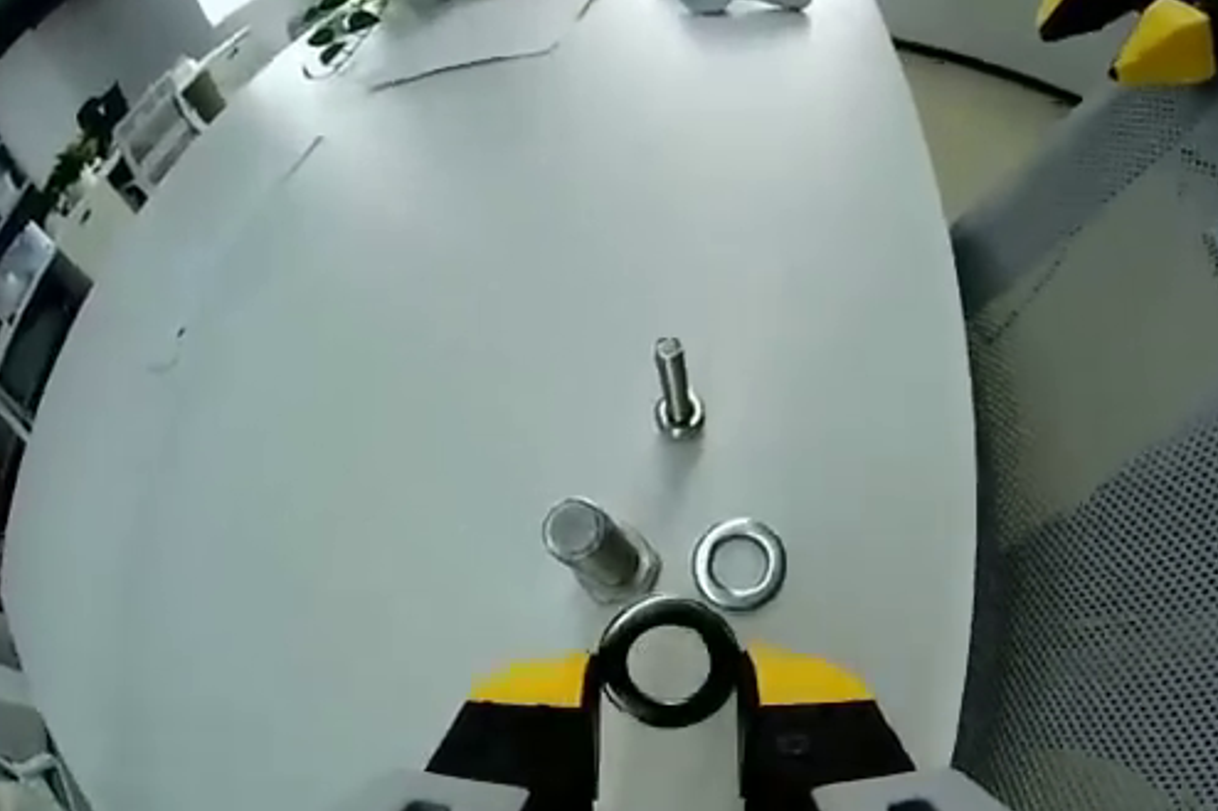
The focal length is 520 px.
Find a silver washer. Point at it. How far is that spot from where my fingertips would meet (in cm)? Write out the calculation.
Where the fingertips would meet: pixel (650, 624), depth ~ 12.4 cm
Silver washer: pixel (731, 600), depth ~ 19.2 cm
Ahead = object depth - fingertip depth = 19.2 - 12.4 = 6.8 cm
Right of the fingertips ~ 3.0 cm
Down from the fingertips ~ 1.8 cm
Straight-line distance = sqrt(ahead**2 + right**2 + down**2) = sqrt(6.8**2 + 3.0**2 + 1.8**2) = 7.6 cm
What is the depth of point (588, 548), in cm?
14.1
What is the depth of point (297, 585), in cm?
21.4
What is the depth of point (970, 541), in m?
0.190
